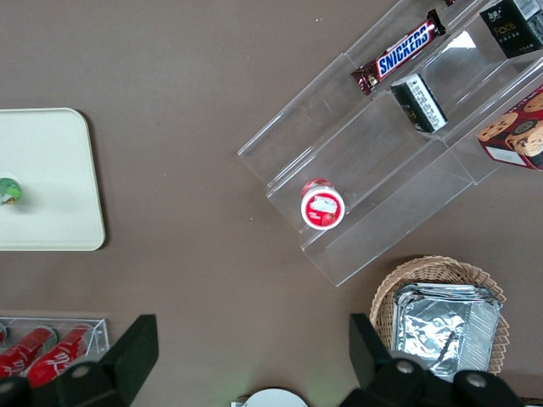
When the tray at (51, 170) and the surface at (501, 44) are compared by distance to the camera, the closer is the surface at (501, 44).
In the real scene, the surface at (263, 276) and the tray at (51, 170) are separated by 0.443 m, point to point.
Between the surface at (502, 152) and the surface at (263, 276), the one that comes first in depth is the surface at (502, 152).
